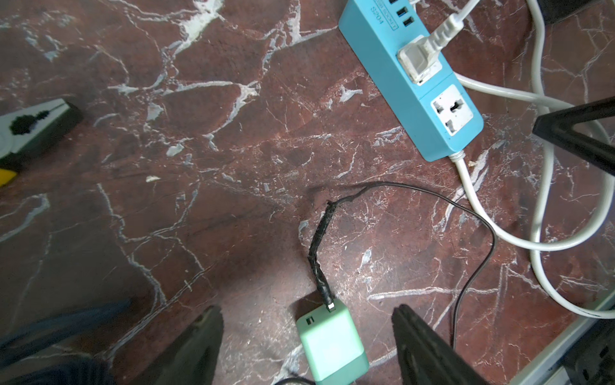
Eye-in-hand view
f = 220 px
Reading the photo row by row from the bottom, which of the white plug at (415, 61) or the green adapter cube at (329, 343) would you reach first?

The green adapter cube

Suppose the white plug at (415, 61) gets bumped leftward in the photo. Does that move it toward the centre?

Yes

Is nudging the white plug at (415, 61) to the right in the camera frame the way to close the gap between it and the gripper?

No

